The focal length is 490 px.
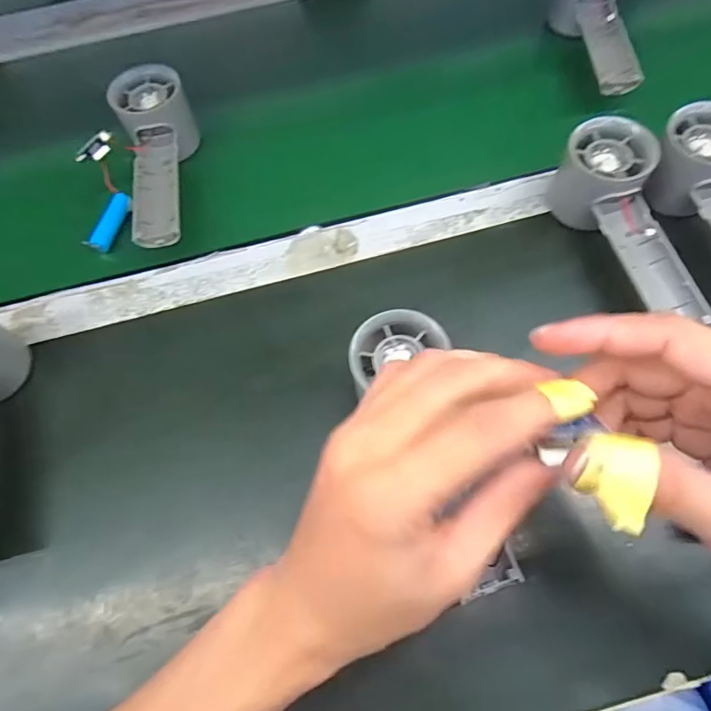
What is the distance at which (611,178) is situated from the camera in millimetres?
328

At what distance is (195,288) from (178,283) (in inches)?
0.63

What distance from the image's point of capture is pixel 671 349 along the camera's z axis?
16.4cm

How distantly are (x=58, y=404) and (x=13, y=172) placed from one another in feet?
3.748

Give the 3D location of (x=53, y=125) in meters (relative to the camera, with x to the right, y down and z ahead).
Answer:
(-0.773, -0.590, 1.245)

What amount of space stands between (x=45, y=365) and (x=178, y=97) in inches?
9.24

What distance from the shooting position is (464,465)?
0.154 metres

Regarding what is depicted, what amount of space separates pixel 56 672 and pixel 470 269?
14.11 inches

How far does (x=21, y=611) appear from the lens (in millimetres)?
279

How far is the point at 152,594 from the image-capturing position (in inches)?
11.26

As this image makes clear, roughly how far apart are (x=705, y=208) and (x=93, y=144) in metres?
0.451

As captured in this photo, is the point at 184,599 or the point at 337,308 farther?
the point at 337,308

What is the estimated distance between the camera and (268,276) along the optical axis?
0.369 meters

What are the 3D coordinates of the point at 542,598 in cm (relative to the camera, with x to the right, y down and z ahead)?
(12.2, 15.8, 31.6)

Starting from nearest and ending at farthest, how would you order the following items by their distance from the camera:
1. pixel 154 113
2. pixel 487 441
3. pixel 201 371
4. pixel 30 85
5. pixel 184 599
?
pixel 487 441, pixel 184 599, pixel 201 371, pixel 154 113, pixel 30 85

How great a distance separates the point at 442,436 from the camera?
158 millimetres

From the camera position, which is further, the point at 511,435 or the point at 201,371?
the point at 201,371

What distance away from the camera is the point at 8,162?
1.162 m

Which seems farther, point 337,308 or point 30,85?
point 30,85

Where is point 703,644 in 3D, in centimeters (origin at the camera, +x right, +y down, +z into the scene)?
(19.4, 16.1, 27.1)

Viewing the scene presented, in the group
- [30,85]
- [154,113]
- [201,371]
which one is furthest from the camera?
[30,85]

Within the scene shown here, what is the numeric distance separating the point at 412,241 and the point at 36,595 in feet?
1.103

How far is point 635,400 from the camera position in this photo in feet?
0.650
